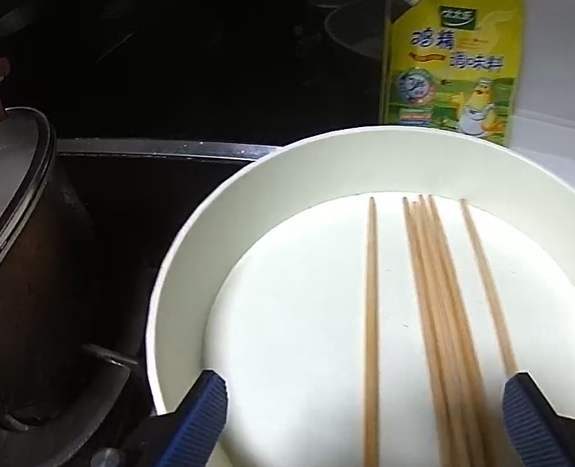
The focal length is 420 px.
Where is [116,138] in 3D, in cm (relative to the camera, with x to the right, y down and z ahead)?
(-20.4, -11.2, 46.0)

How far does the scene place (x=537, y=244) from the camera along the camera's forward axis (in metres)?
0.28

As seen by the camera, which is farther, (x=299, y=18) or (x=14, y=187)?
(x=299, y=18)

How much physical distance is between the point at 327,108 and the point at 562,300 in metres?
0.25

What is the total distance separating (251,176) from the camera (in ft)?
0.92

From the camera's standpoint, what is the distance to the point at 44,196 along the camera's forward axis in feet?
0.62

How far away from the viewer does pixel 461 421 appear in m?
0.20

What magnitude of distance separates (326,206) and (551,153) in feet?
0.89

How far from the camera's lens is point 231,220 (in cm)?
28.1

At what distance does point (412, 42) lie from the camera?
34.9 cm

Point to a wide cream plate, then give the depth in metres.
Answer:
(202,245), 0.260 metres

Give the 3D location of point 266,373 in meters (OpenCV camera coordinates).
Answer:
(-0.014, 0.082, 0.241)

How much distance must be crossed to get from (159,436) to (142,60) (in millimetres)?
382

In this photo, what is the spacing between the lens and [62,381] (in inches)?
8.62

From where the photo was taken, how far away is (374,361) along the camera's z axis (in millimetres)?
237

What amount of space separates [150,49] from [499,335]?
383 millimetres

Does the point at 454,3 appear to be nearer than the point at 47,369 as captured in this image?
No

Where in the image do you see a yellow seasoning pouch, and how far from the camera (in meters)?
[453, 63], 0.352 meters

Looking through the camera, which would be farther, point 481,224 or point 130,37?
point 130,37
